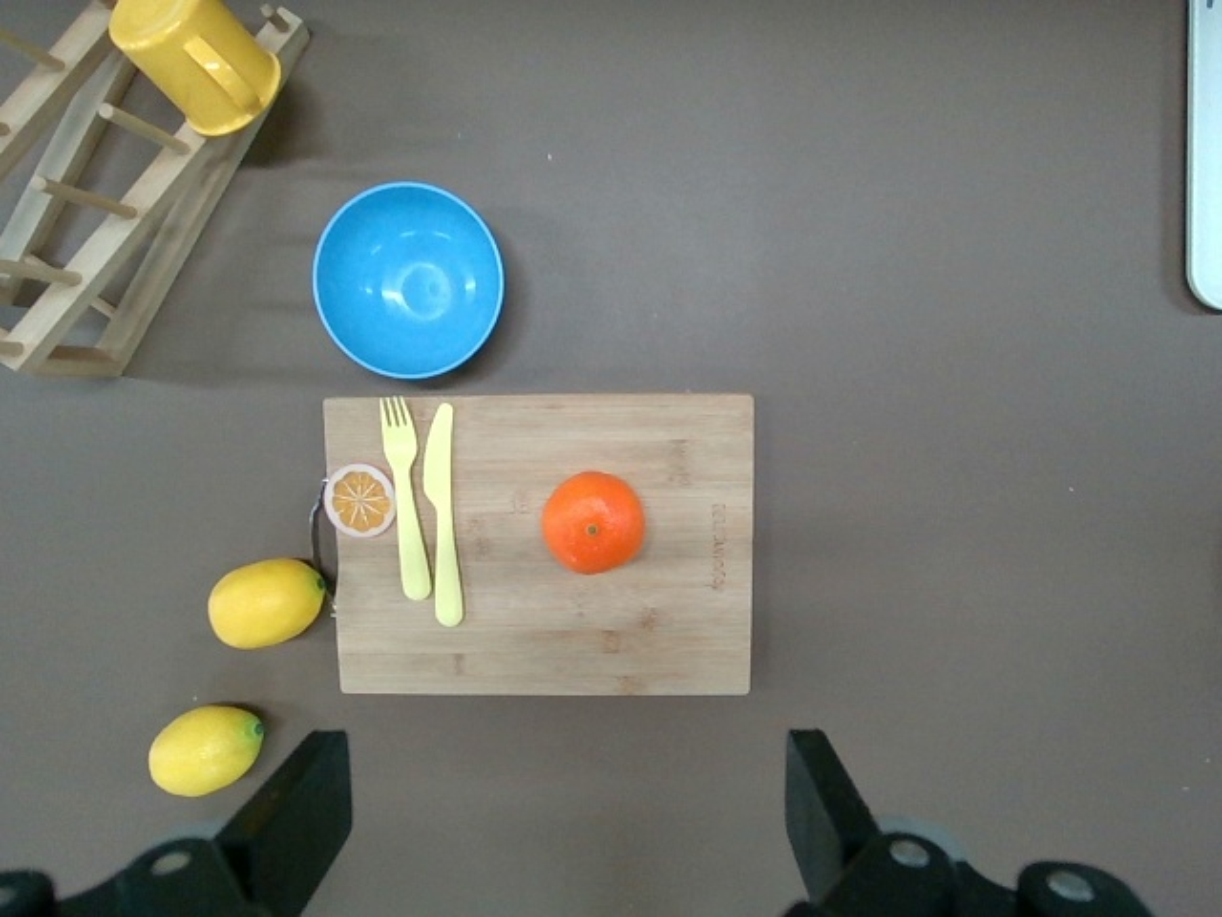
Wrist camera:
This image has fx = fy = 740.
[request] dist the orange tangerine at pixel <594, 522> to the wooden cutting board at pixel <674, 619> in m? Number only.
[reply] 0.122
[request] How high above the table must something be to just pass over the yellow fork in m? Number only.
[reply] 0.020
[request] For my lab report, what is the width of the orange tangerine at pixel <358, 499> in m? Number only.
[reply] 0.055
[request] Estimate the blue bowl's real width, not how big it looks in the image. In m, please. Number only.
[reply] 0.131
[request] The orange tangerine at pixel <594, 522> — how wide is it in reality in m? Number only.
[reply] 0.073
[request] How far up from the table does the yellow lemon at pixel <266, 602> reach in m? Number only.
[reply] 0.054
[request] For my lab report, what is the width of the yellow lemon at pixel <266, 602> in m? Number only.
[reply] 0.080
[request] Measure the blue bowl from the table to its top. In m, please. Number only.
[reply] 0.051
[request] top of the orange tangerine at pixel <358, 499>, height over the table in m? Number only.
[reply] 0.018
